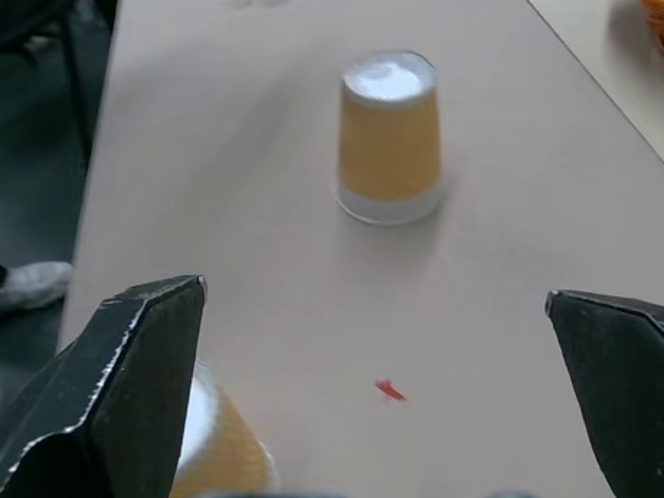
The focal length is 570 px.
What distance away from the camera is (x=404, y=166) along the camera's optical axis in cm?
32.8

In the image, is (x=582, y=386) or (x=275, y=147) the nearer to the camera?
(x=582, y=386)

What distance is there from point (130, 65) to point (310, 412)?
36.9 cm

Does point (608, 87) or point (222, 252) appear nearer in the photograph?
point (222, 252)

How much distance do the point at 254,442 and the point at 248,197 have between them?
0.610 ft

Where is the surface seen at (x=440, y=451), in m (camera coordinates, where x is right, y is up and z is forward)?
(0.050, -0.093, 0.259)

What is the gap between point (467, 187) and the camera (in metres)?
0.38

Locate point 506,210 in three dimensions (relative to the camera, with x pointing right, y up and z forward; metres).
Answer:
(0.111, 0.024, 0.363)

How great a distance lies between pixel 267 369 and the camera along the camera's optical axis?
0.961ft

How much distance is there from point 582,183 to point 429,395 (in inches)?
7.55

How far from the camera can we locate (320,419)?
0.27m

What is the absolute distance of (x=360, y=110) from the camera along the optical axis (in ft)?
1.03

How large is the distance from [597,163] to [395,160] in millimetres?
160

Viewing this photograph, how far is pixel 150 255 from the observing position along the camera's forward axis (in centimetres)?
34.8

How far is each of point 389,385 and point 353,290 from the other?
63 millimetres

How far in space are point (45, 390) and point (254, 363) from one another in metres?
0.24

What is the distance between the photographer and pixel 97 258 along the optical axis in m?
0.35

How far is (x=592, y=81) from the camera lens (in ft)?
1.50

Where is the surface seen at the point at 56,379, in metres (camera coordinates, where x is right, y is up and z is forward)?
(-0.031, -0.014, 0.063)

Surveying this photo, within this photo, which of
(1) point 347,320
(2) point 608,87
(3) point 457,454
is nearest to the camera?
(3) point 457,454

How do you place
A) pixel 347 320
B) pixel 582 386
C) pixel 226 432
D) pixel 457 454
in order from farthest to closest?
pixel 347 320 → pixel 457 454 → pixel 226 432 → pixel 582 386

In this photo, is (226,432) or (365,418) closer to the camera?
(226,432)

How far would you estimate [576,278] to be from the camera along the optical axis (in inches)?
12.73
